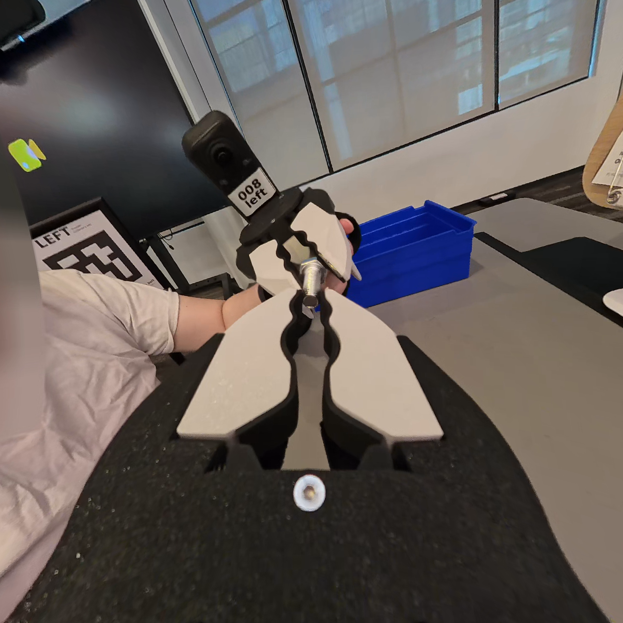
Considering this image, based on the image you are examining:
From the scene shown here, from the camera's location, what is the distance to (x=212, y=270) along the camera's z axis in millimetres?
3164

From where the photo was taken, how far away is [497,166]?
2.53m

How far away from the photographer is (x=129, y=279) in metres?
0.76

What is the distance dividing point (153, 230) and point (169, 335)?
153.3cm

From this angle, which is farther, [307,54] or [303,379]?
[307,54]

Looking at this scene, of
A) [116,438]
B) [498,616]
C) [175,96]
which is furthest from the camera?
[175,96]

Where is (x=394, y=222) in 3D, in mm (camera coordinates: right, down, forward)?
(192, -206, 607)

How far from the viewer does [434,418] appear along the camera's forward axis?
6.7cm

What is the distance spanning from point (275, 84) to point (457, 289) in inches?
109.98

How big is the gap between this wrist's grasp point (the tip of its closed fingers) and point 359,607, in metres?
0.12

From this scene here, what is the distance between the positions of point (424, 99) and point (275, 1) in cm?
144.6

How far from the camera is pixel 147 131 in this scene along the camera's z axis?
138.2cm

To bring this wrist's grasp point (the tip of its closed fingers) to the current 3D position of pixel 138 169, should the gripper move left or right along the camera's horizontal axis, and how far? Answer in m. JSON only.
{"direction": "left", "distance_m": 0.978}

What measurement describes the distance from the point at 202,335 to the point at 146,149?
150.7 cm

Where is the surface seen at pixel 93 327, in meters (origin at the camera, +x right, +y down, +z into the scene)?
(-0.313, 0.023, 0.374)

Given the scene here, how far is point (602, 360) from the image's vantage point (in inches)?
10.76

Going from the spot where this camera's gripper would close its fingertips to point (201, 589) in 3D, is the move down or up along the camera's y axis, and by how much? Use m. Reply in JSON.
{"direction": "down", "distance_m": 0.050}

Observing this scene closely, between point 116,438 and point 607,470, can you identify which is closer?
point 116,438

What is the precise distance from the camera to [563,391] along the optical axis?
263 millimetres

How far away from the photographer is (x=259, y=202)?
254mm

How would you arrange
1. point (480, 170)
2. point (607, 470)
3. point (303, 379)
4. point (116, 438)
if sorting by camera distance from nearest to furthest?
1. point (116, 438)
2. point (607, 470)
3. point (303, 379)
4. point (480, 170)

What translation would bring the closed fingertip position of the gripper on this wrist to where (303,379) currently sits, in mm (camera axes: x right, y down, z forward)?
(-12, 115, 260)

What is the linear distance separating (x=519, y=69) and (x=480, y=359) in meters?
3.23

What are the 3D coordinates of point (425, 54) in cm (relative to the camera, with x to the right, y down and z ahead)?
(96.3, -216.0, 220.1)

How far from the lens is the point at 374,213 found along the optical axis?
110.44 inches

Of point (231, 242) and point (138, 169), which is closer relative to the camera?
point (138, 169)

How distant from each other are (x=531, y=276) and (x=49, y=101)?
2150mm
